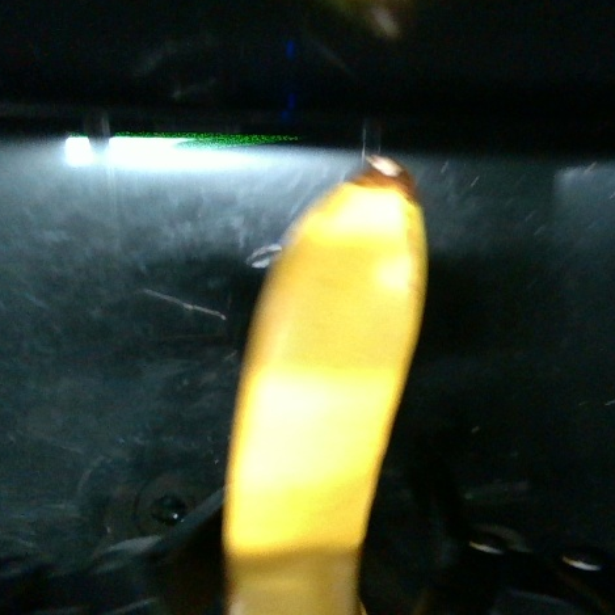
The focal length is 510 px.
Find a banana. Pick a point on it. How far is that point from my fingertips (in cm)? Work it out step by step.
Where the fingertips would meet: at (338, 498), depth ≈ 16.4 cm
Banana: at (335, 327), depth ≈ 12.0 cm
Forward = object depth - fingertip depth = 12.0 - 16.4 = -4.4 cm
Right of the fingertips ≈ 0.2 cm
Down from the fingertips ≈ -5.7 cm
Straight-line distance = √(forward² + right² + down²) = √((-4.4)² + 0.2² + (-5.7)²) = 7.2 cm
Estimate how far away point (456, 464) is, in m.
0.152
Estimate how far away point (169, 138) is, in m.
0.126
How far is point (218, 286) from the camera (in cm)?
13.4
